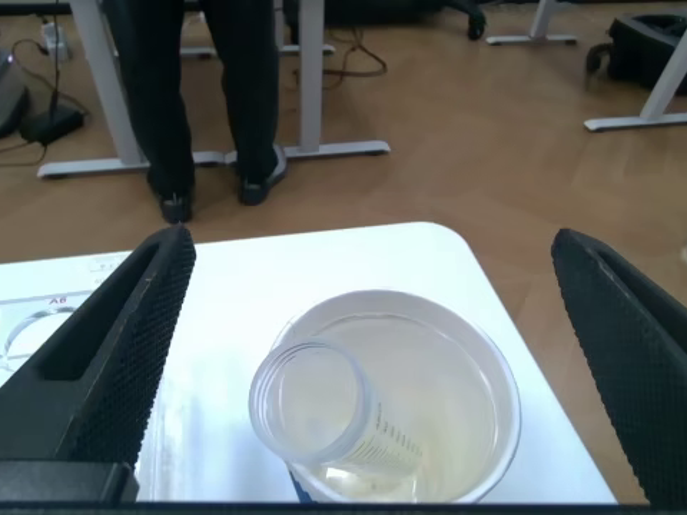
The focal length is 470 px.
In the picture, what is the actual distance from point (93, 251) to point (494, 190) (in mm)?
1272

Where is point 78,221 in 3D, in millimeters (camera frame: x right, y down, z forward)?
(-793, -109, 1371)

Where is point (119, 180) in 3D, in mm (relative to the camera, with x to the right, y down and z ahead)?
(-739, -252, 1518)

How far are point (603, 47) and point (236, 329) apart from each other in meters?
2.908

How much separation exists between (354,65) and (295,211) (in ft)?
3.791

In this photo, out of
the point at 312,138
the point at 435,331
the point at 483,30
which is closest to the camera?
the point at 435,331

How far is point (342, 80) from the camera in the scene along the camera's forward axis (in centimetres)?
213.7

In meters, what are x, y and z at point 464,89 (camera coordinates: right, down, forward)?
(0.555, -0.772, 2.143)

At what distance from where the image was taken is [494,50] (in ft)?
8.212

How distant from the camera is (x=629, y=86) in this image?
2.277 m

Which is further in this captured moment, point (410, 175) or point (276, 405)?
point (410, 175)

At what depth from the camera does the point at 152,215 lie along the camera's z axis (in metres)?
1.407

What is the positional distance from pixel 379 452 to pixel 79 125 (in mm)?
1977

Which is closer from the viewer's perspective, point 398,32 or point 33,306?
point 33,306

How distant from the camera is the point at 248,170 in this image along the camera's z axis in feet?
4.616

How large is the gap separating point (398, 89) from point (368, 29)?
0.755 metres

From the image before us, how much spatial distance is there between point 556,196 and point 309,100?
2.921 ft

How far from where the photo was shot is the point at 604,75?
234.8cm

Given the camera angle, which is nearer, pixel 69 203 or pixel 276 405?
pixel 276 405

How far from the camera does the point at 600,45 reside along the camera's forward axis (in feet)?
8.298

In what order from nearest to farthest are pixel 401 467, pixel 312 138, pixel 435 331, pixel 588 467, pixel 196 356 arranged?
pixel 401 467 → pixel 435 331 → pixel 588 467 → pixel 196 356 → pixel 312 138

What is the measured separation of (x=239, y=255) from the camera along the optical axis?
0.993ft

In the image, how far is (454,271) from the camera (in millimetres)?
303
